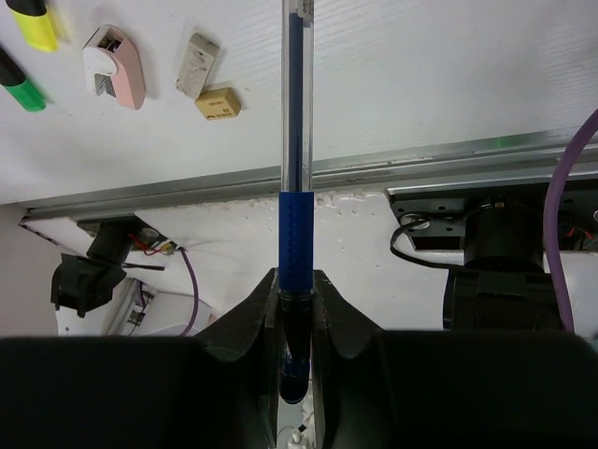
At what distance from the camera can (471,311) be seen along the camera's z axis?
0.258m

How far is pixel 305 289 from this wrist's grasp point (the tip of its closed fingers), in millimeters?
34

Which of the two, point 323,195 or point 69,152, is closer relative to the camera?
point 323,195

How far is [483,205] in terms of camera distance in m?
0.319

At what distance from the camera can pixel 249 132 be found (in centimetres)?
34.2

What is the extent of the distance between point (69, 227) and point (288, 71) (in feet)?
2.556

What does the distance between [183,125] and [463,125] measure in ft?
0.822

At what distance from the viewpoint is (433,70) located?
0.239 meters

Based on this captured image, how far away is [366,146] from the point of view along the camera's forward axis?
1.038 feet

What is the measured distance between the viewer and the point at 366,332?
0.080 meters

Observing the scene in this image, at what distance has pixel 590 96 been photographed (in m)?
0.227

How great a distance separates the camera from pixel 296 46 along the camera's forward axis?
10.4 centimetres

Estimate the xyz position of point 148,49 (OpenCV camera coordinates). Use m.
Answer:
(-0.116, -0.136, 0.286)

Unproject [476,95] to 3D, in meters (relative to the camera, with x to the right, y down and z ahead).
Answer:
(0.122, -0.086, 0.247)

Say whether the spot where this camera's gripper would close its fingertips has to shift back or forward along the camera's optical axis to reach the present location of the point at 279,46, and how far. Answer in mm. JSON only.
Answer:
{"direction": "forward", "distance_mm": 105}

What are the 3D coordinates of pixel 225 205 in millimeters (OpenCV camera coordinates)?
(-91, -23, 478)

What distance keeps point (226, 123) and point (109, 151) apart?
186 mm

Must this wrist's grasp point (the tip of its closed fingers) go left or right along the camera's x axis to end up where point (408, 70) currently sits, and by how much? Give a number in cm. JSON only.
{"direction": "right", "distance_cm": 7.5}

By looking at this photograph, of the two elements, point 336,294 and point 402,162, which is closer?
point 336,294

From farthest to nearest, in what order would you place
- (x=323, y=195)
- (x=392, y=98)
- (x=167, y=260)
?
(x=167, y=260), (x=323, y=195), (x=392, y=98)

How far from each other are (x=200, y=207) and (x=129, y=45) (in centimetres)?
25.1

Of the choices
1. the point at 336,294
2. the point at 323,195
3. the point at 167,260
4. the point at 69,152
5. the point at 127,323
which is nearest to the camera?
the point at 336,294

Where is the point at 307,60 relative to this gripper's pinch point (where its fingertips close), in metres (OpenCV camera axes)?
(0.003, -0.067, -0.044)

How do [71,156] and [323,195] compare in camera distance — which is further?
[71,156]

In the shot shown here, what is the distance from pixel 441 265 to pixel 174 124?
345 mm

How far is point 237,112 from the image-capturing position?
0.309 m

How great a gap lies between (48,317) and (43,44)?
2.416ft
